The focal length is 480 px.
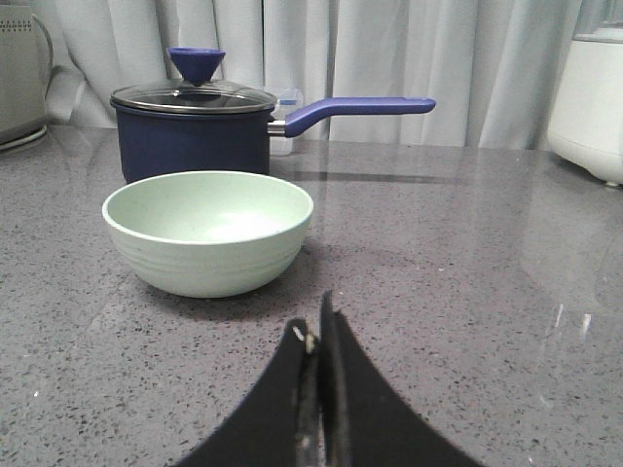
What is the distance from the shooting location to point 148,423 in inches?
8.29

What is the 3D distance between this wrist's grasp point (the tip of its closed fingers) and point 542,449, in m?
0.147

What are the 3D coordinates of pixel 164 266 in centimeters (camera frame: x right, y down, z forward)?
(-8.3, 2.4, 26.4)

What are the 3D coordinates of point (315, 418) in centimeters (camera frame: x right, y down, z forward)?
(0.0, 3.7, 9.1)

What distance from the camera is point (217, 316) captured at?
28.9 centimetres

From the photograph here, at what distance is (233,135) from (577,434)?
0.358 m

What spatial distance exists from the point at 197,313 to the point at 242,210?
109 millimetres

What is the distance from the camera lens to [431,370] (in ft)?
0.819

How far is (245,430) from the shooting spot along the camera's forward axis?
7.0cm

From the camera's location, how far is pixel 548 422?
22.0 centimetres

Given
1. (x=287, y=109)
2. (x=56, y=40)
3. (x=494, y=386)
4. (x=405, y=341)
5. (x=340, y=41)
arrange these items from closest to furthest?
(x=494, y=386), (x=405, y=341), (x=287, y=109), (x=340, y=41), (x=56, y=40)

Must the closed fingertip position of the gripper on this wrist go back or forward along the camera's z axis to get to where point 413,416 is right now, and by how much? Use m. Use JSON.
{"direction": "back", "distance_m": 0.044}

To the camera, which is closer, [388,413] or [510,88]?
[388,413]

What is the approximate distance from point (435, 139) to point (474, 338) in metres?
0.504

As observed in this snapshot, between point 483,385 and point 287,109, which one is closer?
point 483,385

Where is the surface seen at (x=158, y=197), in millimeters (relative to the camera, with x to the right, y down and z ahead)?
(-114, -18, 349)

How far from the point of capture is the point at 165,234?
0.349m

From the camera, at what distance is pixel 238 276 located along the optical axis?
272 millimetres

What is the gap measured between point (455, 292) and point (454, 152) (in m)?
0.420

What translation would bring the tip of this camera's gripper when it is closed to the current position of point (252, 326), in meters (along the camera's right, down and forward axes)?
(-0.037, 0.029, 0.164)

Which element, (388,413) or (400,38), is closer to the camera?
(388,413)

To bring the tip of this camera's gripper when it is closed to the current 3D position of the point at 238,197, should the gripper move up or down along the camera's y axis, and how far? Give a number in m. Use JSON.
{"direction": "up", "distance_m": 0.052}

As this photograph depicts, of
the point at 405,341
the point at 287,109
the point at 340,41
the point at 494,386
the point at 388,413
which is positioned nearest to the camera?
the point at 388,413

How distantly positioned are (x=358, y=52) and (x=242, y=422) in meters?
0.672

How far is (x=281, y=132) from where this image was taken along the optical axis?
19.65 inches

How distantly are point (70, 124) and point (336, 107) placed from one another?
501 mm

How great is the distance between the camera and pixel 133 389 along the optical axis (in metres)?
0.229
